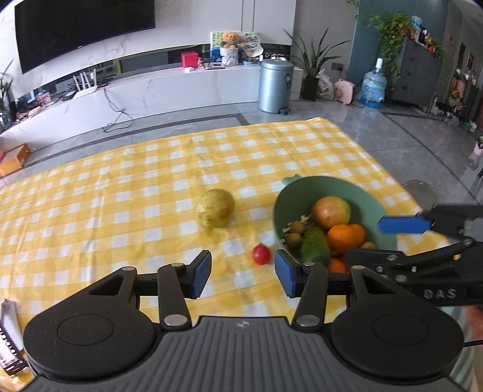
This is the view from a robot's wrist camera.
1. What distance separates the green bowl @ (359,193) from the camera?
Roughly 34 centimetres from the viewpoint.
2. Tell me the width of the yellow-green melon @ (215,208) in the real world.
Maybe 6 centimetres.
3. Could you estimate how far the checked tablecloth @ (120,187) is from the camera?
43 centimetres, roughly.
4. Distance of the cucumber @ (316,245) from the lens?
Around 25 centimetres.
